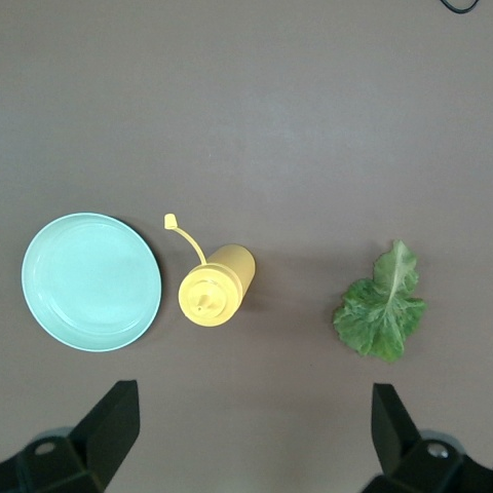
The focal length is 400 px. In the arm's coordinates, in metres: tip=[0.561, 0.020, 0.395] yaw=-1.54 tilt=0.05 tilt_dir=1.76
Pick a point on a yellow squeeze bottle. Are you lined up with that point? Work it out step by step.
Yellow squeeze bottle: at (212, 292)
Spot straight below the gripper: (288, 255)
Offset right in the picture ≈ -0.069 m
Offset up in the picture ≈ -0.011 m
Picture right, in the arm's axes = (cos(yaw), sin(yaw)) = (cos(-1.54), sin(-1.54)) = (0.031, -1.000)
Picture up, in the arm's axes = (-sin(yaw), cos(yaw)) = (1.000, 0.031)
Move = offset right × picture right + offset up × picture up = -0.069 × (0.031, -1.000) + (-0.011) × (1.000, 0.031) = (-0.013, 0.069) m
Target = tip + move = (0.561, 0.020) + (-0.013, 0.069) = (0.548, 0.089) m
Length of the move = √((-0.013)² + 0.069²) = 0.070 m
Lined up (within 0.02 m)? 0.070 ≥ 0.02, so no
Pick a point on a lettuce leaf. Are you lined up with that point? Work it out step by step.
Lettuce leaf: at (378, 315)
Spot straight below the gripper: (288, 255)
Offset right in the picture ≈ 0.124 m
Offset up in the picture ≈ -0.083 m
Picture right, in the arm's axes = (cos(yaw), sin(yaw)) = (cos(-1.54), sin(-1.54)) = (0.031, -1.000)
Picture up, in the arm's axes = (-sin(yaw), cos(yaw)) = (1.000, 0.031)
Move = offset right × picture right + offset up × picture up = 0.124 × (0.031, -1.000) + (-0.083) × (1.000, 0.031) = (-0.079, -0.127) m
Target = tip + move = (0.561, 0.020) + (-0.079, -0.127) = (0.482, -0.107) m
Length of the move = √((-0.079)² + (-0.127)²) = 0.150 m
Lined up (within 0.02 m)? 0.150 ≥ 0.02, so no
